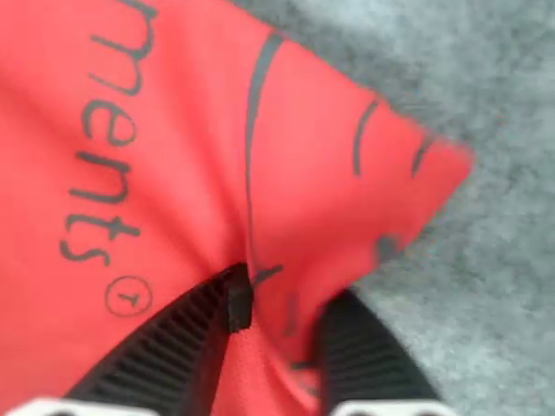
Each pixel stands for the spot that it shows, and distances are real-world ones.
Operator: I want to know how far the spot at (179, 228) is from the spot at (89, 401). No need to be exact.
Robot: 0.07 meters
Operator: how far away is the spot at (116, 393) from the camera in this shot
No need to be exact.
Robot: 0.08 meters
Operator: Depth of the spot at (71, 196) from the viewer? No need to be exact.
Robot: 0.14 meters
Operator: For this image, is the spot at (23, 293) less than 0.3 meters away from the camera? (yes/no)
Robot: yes
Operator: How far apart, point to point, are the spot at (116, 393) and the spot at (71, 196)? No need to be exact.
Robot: 0.08 meters
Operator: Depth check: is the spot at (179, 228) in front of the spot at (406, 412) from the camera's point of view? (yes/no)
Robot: no
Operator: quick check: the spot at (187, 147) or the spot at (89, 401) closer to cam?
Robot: the spot at (89, 401)
